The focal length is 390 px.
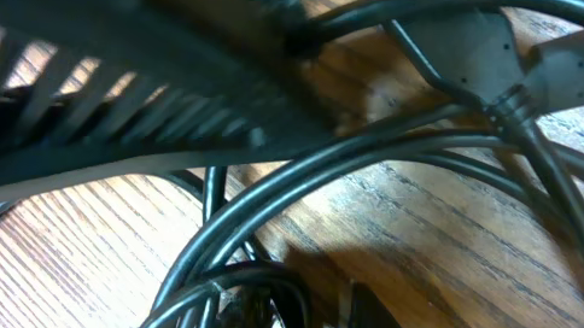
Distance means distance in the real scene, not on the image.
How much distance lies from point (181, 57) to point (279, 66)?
0.058 feet

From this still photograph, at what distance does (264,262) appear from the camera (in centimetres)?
9.7

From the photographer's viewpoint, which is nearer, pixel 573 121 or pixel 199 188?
pixel 573 121

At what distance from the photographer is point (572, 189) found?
0.222 ft

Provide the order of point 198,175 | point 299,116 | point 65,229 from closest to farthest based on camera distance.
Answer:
point 299,116 < point 198,175 < point 65,229

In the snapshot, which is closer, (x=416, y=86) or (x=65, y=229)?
(x=416, y=86)

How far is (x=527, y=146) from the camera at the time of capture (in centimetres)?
6.8

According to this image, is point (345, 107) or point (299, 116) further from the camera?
point (345, 107)

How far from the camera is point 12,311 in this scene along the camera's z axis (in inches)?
5.52

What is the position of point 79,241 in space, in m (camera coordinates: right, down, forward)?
(-0.067, 0.025, 0.128)

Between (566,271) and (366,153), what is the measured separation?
2.00 inches

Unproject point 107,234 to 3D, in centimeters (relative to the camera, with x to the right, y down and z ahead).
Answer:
(-5.6, 2.2, 12.3)

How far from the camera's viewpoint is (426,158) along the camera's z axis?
86mm

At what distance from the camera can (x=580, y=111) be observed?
7.8cm

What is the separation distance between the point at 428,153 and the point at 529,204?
2.4cm

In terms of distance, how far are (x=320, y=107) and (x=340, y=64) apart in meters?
0.030

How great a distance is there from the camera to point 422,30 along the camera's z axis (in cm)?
6.5

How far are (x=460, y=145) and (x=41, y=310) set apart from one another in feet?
0.464

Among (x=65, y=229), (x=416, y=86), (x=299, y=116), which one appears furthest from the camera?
(x=65, y=229)

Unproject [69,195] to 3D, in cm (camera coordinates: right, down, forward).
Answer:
(-7.0, 1.0, 12.7)

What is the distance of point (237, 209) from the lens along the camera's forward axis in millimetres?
92

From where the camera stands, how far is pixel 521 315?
3.35 inches
